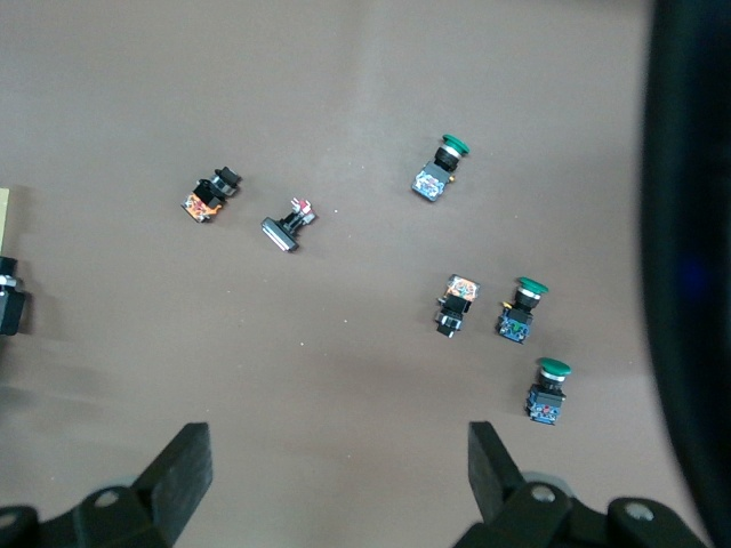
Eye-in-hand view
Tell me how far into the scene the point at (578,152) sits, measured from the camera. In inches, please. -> 21.8 in or so.
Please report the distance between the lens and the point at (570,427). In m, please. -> It's roughly 0.587 m from the lens.
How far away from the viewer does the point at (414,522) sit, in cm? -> It's about 61.2 cm away.
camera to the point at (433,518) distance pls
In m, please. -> I'd estimate 0.610 m.
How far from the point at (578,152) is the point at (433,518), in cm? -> Just about 52.6 cm.
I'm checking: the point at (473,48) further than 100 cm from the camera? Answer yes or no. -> No.
